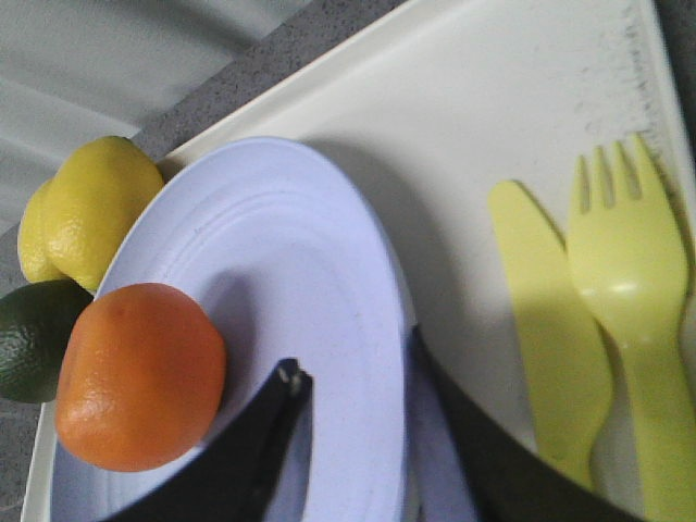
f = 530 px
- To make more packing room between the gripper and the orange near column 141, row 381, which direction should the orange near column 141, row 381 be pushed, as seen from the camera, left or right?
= left
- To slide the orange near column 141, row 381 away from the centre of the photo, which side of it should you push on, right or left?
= right
